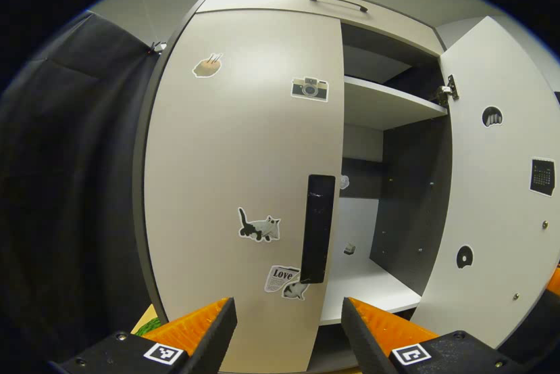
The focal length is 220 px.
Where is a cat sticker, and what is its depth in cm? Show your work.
Pixel: (259, 225)
Endpoints: (240, 222), (279, 233)
Size in the image = √((279 − 240)² + (233 − 222)²) = 41 px
True size ≈ 4.8 cm
Distance from the camera = focal length × true size / size in the image = 220 × 4.8 / 41 = 25.8 cm
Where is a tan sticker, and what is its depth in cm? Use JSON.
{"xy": [207, 67], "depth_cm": 20.0}
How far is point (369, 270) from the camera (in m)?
0.54
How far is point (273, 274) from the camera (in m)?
0.27
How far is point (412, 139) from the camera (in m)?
0.41
